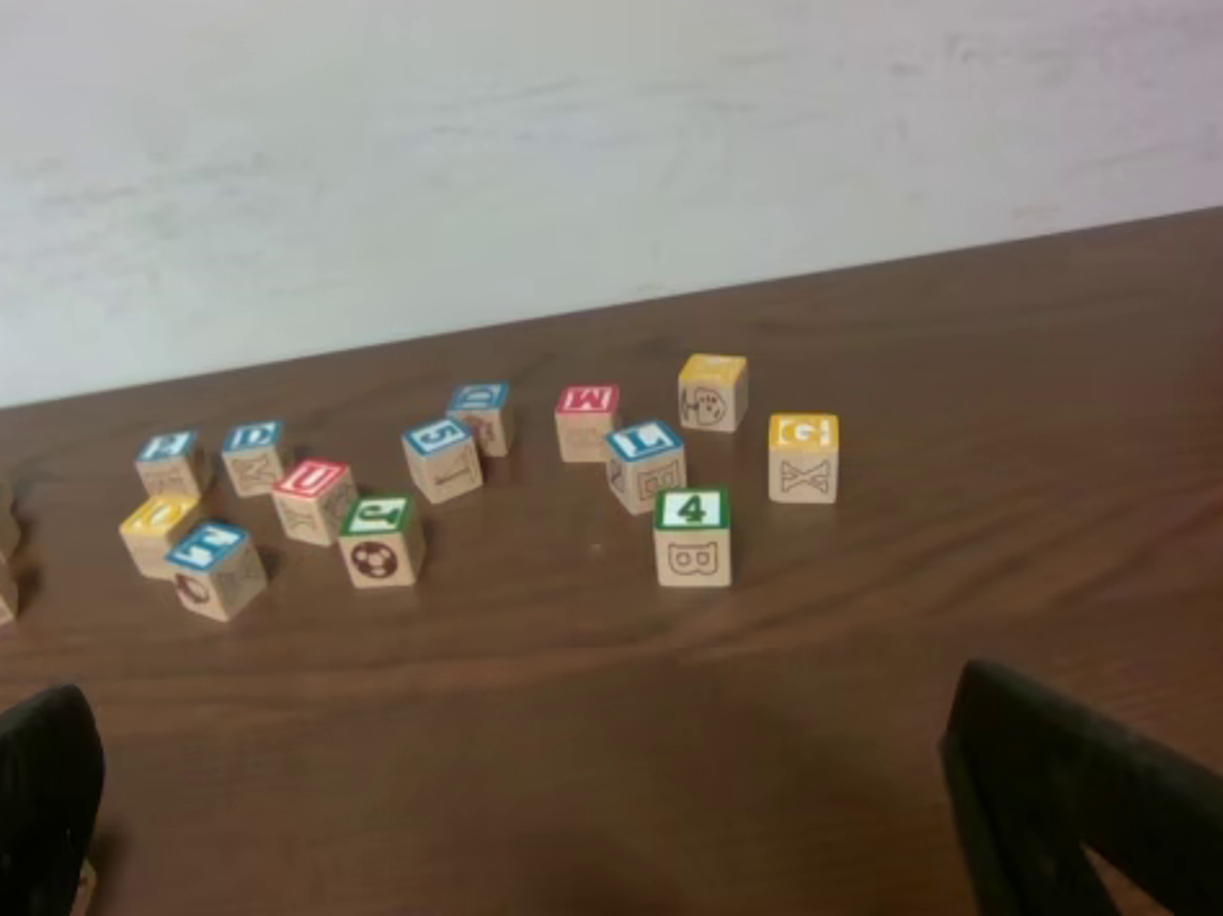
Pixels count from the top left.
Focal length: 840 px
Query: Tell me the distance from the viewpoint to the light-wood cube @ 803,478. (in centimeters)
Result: It's about 38.0 cm away.
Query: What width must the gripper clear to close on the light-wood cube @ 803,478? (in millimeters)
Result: 29 mm wide.
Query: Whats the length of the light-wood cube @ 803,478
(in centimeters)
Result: Roughly 4.0 cm.
